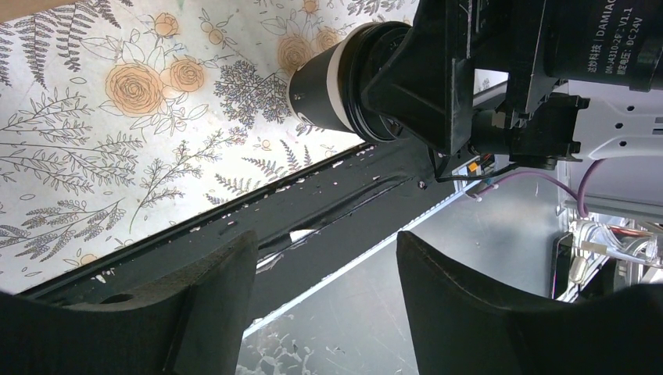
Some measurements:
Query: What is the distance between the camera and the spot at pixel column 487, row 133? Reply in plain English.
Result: The camera is separated from the spot at pixel column 487, row 133 by 45.4 centimetres.
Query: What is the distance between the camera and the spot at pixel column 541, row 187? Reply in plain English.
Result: The camera is separated from the spot at pixel column 541, row 187 by 64.9 centimetres.
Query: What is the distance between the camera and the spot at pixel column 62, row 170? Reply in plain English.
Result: The camera is separated from the spot at pixel column 62, row 170 by 24.3 centimetres.
